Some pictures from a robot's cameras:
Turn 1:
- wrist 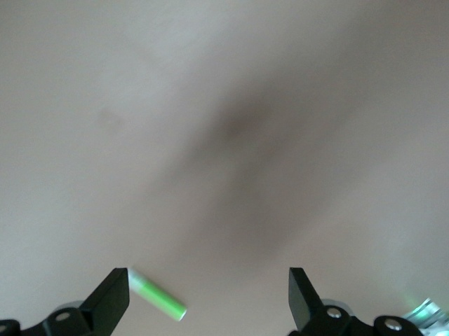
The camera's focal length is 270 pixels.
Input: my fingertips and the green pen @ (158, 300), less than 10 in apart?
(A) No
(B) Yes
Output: A
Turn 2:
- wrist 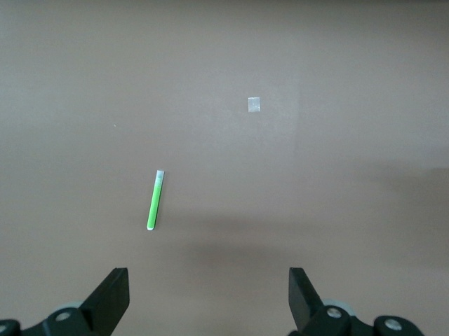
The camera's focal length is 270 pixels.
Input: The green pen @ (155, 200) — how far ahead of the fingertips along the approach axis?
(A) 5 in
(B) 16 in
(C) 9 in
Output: B
